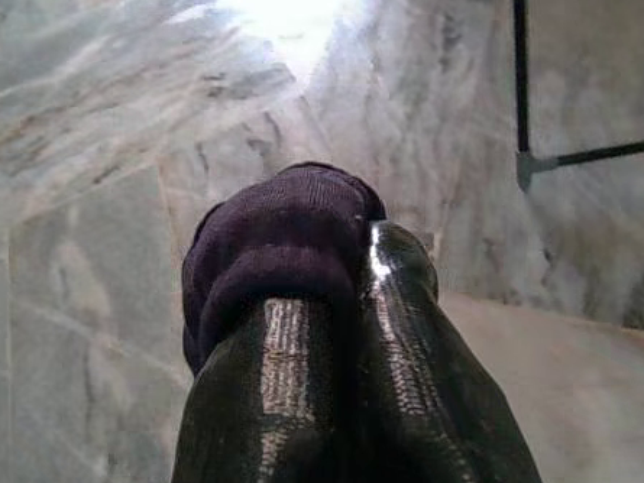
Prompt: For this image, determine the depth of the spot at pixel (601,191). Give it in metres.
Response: 0.874m

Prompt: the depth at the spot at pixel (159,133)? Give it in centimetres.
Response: 111.0cm

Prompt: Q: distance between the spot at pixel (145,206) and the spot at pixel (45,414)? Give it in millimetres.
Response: 369mm

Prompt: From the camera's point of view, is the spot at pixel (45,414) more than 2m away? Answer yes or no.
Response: No

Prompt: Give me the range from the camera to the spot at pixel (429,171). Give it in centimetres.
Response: 94.7cm

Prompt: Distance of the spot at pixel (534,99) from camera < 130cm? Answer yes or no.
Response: Yes

